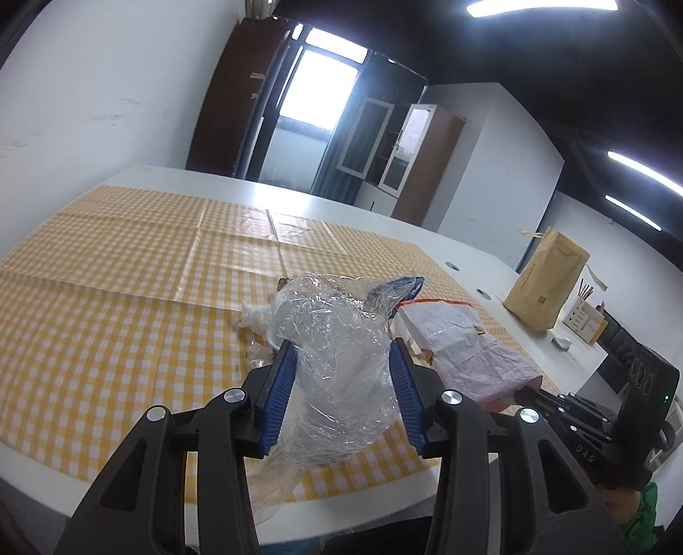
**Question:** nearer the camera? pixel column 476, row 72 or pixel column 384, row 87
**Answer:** pixel column 476, row 72

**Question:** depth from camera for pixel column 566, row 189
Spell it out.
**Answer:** three hundred forty-nine centimetres

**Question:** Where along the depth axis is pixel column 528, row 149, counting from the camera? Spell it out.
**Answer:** two hundred thirty-five centimetres

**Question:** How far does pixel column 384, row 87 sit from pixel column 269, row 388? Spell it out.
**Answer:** three hundred eighty-one centimetres

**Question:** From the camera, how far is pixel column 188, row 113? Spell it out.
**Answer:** one hundred forty-five centimetres

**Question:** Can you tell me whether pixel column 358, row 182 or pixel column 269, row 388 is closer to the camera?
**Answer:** pixel column 269, row 388

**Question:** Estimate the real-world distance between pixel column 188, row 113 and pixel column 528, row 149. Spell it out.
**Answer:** three hundred forty-four centimetres

